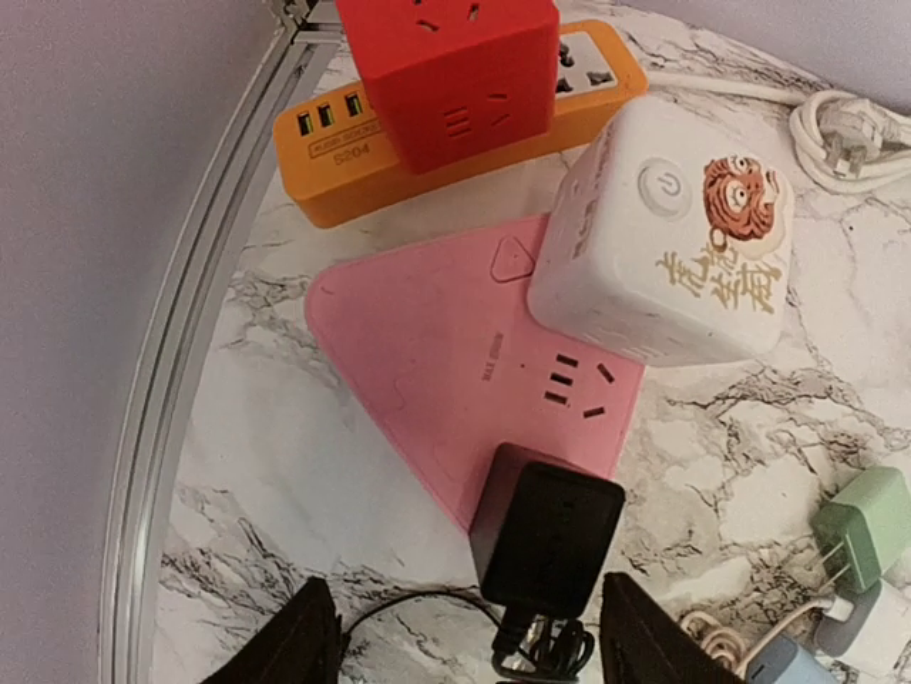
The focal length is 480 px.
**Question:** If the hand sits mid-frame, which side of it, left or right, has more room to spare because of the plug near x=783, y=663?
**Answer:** Left

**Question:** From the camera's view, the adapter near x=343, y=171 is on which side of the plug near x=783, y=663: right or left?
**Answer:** Left

